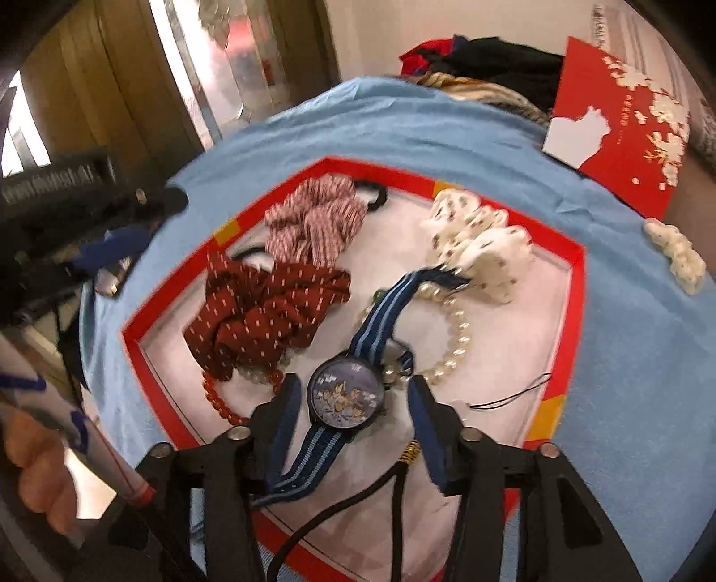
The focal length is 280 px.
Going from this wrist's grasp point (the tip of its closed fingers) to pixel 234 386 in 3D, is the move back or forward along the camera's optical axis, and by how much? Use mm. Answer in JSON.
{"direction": "forward", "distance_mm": 21}

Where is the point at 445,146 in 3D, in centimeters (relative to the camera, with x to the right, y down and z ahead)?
(12.1, -21.3, 29.9)

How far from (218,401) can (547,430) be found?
0.588 ft

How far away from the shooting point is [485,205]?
0.187 metres

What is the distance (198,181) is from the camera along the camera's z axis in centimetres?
33.2

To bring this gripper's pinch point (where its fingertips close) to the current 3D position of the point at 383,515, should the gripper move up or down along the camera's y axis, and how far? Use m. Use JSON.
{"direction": "down", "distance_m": 0.065}

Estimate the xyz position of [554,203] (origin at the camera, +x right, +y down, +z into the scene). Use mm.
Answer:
(219, -115, 224)

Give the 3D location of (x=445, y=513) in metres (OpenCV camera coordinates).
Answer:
(0.045, 0.101, 0.102)

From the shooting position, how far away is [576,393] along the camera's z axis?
0.127 meters

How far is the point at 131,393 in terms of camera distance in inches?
6.30

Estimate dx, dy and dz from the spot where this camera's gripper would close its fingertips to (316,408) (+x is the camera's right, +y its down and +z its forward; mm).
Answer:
(-20, 13, 1)

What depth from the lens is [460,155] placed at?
0.282 m

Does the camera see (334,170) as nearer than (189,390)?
No

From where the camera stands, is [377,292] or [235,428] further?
[377,292]

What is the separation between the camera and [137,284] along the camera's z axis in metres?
0.226

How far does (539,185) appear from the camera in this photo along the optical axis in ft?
0.792

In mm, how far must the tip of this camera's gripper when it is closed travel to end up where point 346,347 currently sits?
32

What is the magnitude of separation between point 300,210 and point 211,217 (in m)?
0.144

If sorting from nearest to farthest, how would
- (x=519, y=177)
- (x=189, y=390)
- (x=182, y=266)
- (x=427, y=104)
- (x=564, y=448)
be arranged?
(x=564, y=448), (x=189, y=390), (x=182, y=266), (x=519, y=177), (x=427, y=104)

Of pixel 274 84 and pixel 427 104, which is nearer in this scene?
pixel 427 104

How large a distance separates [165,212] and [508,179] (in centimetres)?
31.8

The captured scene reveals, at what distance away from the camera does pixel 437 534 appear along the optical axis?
0.096 meters

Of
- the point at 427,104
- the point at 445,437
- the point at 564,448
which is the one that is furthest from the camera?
the point at 427,104

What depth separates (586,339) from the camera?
0.473ft

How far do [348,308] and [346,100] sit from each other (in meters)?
0.483

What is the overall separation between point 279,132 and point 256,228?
276mm

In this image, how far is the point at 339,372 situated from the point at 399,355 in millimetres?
33
